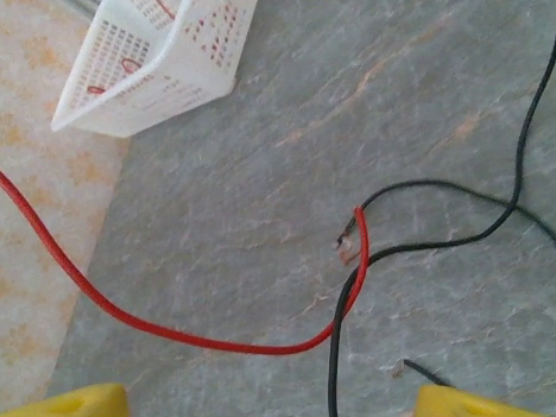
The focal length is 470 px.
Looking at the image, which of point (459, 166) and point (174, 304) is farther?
point (174, 304)

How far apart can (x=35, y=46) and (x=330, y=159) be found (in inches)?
22.65

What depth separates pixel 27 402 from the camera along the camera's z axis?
0.649 meters

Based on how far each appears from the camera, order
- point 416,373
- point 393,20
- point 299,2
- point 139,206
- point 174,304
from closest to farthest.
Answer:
1. point 416,373
2. point 393,20
3. point 174,304
4. point 299,2
5. point 139,206

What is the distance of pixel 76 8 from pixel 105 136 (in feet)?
0.684

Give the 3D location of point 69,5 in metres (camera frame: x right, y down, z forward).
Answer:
(-0.338, -0.328, 0.759)

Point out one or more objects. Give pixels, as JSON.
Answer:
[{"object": "black cable", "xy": [335, 357]}]

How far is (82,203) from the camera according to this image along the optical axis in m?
0.739

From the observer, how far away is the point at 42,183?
0.701 metres

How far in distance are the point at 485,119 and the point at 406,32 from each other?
0.121 meters

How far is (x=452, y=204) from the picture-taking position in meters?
0.287

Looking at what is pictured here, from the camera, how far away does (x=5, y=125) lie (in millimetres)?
674

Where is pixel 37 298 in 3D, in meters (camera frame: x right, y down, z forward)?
(-0.358, 0.134, 0.675)

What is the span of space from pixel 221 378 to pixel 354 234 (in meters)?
0.160

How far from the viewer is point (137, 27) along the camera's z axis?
2.532 ft

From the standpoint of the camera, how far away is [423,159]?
315 millimetres

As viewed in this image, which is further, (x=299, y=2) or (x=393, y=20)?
(x=299, y=2)

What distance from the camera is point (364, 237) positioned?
1.014 ft
